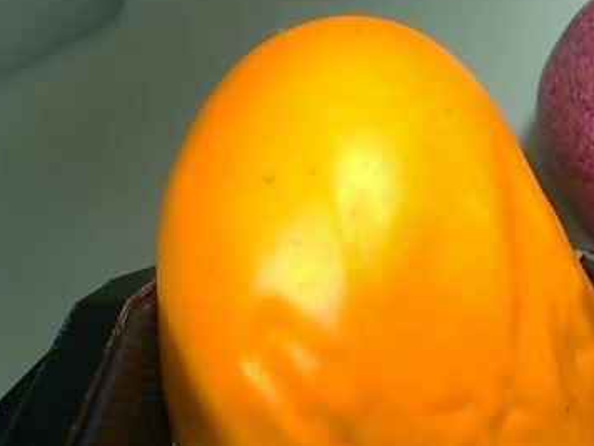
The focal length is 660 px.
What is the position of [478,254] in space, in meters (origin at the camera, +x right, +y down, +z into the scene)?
(0.018, 0.003, 0.064)

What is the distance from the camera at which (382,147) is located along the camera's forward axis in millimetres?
66

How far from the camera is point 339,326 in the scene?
6.2 centimetres

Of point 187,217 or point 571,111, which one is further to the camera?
point 571,111

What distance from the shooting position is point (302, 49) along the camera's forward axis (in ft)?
0.252

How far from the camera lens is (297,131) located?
0.227ft

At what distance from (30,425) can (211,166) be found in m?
0.032

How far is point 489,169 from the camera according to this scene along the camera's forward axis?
69mm

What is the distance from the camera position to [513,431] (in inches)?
2.43

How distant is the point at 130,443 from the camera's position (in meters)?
0.069

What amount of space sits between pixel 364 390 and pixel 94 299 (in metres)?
0.034

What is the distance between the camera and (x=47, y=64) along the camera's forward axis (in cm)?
12.3

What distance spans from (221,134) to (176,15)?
6.6 centimetres

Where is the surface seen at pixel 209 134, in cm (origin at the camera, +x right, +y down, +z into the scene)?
(-1.0, -1.0, 7.6)

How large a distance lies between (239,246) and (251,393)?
1.5cm

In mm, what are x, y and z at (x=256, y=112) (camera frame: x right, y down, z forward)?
(-4, -12, 73)

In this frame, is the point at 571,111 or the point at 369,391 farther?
the point at 571,111

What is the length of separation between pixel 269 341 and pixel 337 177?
0.017 meters

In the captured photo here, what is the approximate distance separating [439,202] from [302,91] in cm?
2.0

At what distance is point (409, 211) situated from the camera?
6.4 centimetres
